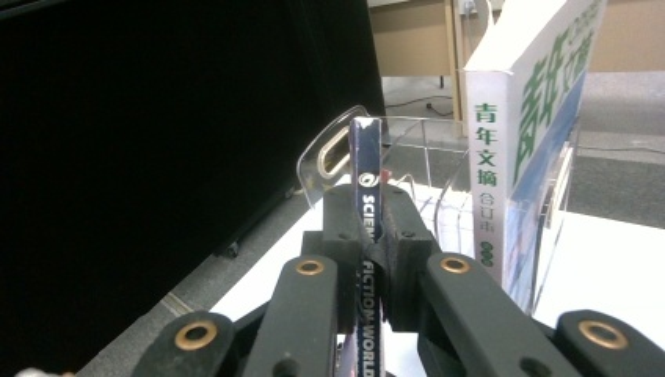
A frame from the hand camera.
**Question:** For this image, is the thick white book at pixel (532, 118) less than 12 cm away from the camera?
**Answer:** Nope

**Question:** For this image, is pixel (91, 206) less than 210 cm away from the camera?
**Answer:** Yep

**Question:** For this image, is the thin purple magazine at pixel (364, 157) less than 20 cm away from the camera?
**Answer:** Yep

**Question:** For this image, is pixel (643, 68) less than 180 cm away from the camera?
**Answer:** Yep

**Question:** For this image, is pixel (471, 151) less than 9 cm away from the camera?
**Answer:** Nope

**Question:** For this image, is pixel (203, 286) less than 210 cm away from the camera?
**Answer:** Yep

